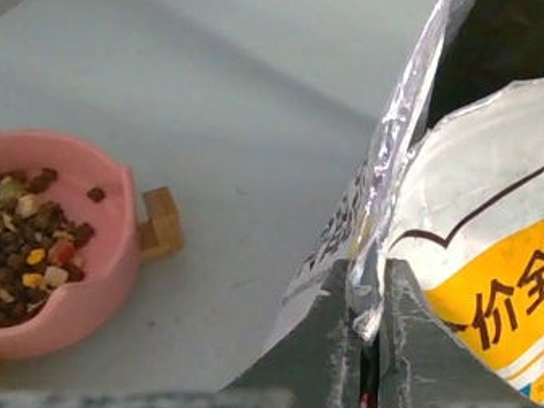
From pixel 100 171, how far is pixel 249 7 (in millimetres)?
219

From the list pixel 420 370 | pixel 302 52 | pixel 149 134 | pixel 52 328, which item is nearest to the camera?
pixel 420 370

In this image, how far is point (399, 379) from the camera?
0.083 meters

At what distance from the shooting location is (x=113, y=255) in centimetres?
38.3

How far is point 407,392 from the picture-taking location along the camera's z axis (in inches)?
3.07

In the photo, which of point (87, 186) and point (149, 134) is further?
point (149, 134)

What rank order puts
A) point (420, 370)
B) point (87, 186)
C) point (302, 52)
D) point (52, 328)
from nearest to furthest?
point (420, 370)
point (52, 328)
point (87, 186)
point (302, 52)

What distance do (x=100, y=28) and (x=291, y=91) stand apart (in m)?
0.155

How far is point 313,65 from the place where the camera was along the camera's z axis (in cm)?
53.7

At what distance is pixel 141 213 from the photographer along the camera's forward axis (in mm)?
457

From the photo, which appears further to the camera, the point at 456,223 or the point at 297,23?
the point at 297,23

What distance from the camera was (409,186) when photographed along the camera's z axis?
0.135 m

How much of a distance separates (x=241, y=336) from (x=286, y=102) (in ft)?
0.603

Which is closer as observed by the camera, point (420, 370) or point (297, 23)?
point (420, 370)

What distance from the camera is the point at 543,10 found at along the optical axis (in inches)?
9.29

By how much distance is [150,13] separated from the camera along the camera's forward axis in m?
0.563

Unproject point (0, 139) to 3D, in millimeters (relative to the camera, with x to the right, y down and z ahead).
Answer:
(-153, -37, 426)

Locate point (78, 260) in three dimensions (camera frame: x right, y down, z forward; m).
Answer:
(-0.106, 0.031, 0.411)

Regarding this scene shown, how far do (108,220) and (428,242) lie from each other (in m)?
0.303

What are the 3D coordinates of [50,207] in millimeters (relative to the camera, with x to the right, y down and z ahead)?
(-124, 2, 421)

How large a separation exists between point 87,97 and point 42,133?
9.3cm

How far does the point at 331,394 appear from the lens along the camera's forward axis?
7.9 centimetres

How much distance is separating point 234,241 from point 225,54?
0.165 metres
